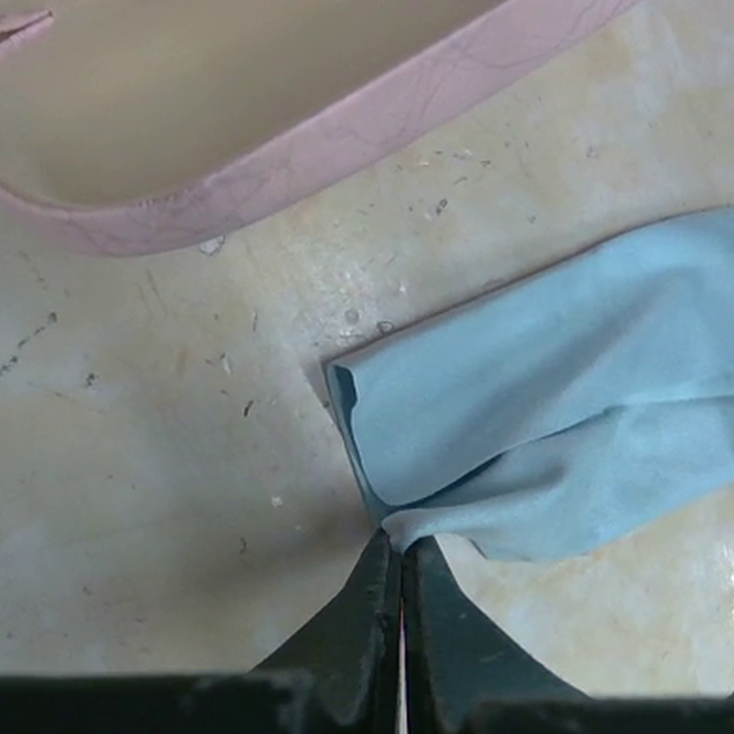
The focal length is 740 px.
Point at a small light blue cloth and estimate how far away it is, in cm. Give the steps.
Pixel: (553, 415)
Opposite edges: (548, 271), (655, 517)
Size in the image = sqrt((655 - 548)^2 + (517 - 271)^2) = 268 px
Actual size ≈ 6.5 cm
Depth = focal length * actual size / size in the image = 740 * 6.5 / 268 = 17.9 cm
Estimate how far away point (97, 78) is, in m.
0.126
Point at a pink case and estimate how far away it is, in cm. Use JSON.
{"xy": [515, 36], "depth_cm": 10.2}
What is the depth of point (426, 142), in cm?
15.3
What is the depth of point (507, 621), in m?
0.172
